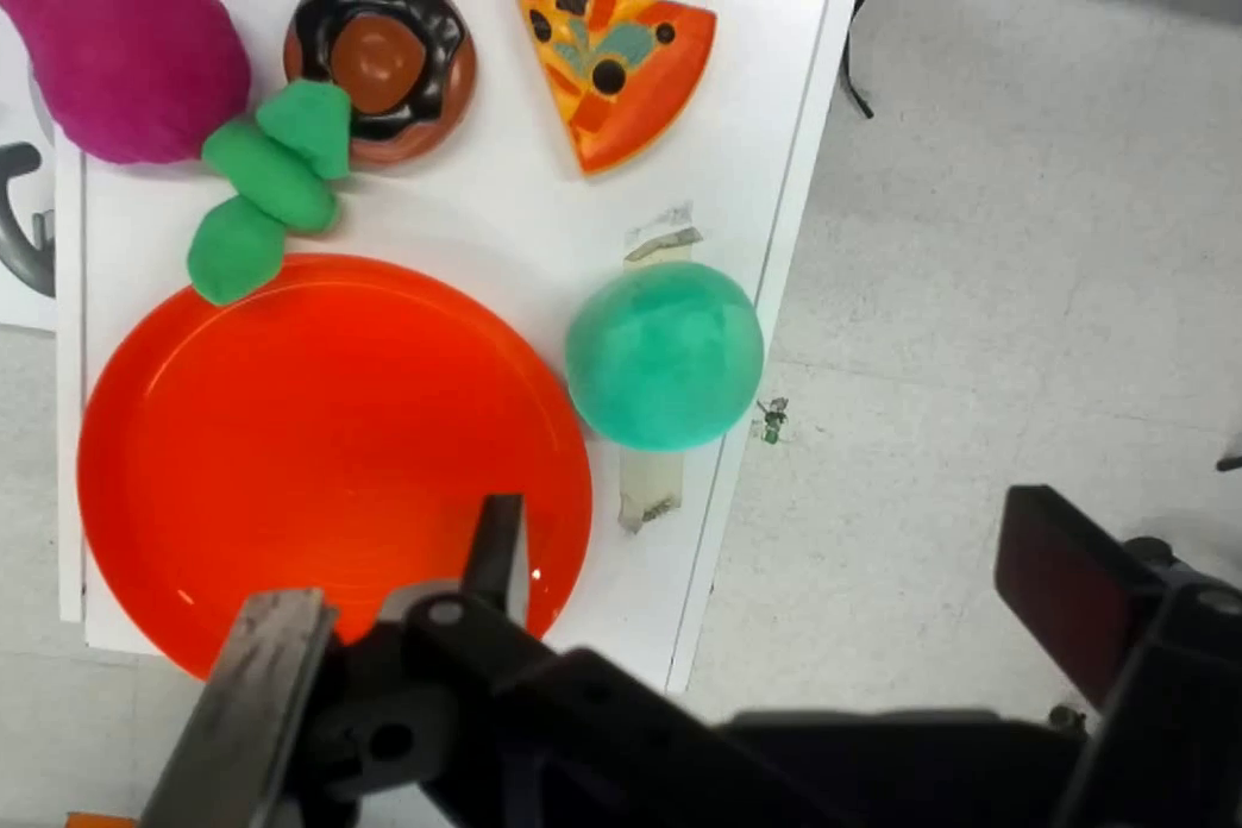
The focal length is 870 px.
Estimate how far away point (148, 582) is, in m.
0.34
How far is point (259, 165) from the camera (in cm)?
27.9
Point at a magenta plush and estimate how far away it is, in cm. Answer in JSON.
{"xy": [142, 67], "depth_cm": 25.2}
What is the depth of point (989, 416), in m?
1.25
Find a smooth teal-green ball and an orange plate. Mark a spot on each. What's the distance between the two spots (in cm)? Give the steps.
Smooth teal-green ball: pixel (665, 337), depth ~ 27.4 cm
Orange plate: pixel (317, 414), depth ~ 32.9 cm
Offset across the image ~ 13.0 cm
Depth offset = 32.9 - 27.4 = 5.5 cm
Distance = sqrt(offset across the image**2 + depth offset**2) = sqrt(13.0**2 + 5.5**2) = 14.1 cm
